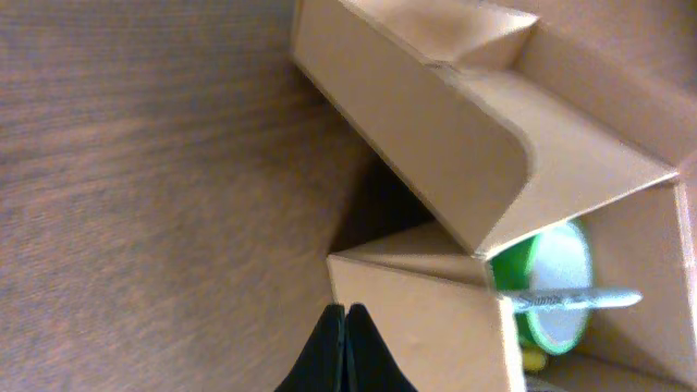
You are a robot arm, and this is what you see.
<question>Does the point at (670, 330) appear closer to the camera than the point at (135, 164) in this picture?</question>
<answer>No.</answer>
<question>Calculate the distance from the point at (670, 330) to the point at (591, 24). In cm, please. Round it. Leave out the unit.</question>
<answer>32</answer>
<question>Is it the point at (591, 24) or the point at (335, 43) that's closer to the camera?</question>
<answer>point at (335, 43)</answer>
